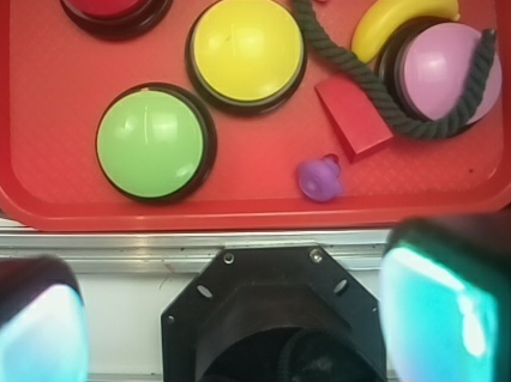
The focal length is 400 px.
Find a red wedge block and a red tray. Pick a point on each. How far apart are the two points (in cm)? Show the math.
Red wedge block: at (350, 116), depth: about 27.8 cm
Red tray: at (18, 195), depth: about 28.1 cm
Difference across the image: about 24.5 cm
Depth difference = 28.1 - 27.8 = 0.3 cm
Straight-line distance = sqrt(difference across the image^2 + depth difference^2) = sqrt(24.5^2 + 0.3^2) = 24.5 cm
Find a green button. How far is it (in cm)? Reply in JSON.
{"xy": [155, 141], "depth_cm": 25.7}
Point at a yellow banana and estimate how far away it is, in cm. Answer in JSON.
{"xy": [401, 14], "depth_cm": 27.0}
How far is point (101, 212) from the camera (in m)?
0.281
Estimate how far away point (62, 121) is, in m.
0.289
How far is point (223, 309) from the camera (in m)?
0.250
